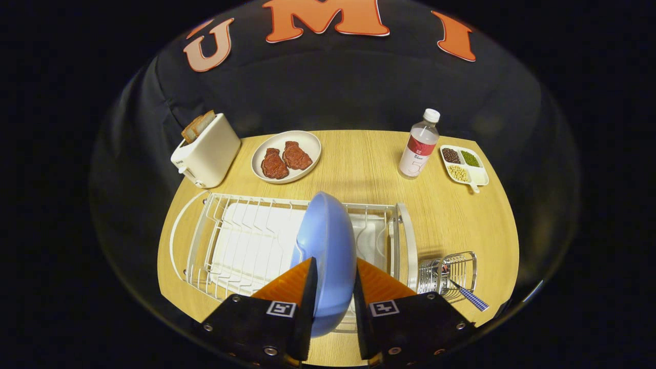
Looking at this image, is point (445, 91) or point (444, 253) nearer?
point (444, 253)

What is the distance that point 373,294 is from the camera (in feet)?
0.259

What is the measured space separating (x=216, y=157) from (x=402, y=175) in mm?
468

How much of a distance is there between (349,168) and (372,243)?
20.0cm

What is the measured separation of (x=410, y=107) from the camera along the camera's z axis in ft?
1.380

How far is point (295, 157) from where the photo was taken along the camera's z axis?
39.7 cm

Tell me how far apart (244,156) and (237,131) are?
23.5cm

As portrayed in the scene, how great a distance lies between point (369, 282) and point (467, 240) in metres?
0.315

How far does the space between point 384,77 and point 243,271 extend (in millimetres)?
639

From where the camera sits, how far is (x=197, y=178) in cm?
32.9

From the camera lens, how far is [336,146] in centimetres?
43.9

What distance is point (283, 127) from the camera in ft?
1.799

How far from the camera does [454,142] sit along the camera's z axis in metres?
0.421

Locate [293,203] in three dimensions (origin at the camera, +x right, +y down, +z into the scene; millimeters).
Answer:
(-66, 23, 274)

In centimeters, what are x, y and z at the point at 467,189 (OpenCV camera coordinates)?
(33.7, -0.4, 32.1)

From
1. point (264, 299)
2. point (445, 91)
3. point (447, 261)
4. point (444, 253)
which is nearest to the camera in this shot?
point (264, 299)

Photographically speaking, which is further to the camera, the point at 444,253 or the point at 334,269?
the point at 444,253

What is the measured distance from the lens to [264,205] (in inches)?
13.31

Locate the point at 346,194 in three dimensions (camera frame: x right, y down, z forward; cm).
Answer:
(2.7, 0.8, 34.8)

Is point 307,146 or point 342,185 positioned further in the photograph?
point 307,146

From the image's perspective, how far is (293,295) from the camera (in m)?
0.079

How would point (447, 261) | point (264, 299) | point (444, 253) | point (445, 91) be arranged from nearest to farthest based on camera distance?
point (264, 299) < point (447, 261) < point (444, 253) < point (445, 91)

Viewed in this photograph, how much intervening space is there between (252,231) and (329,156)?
275 mm
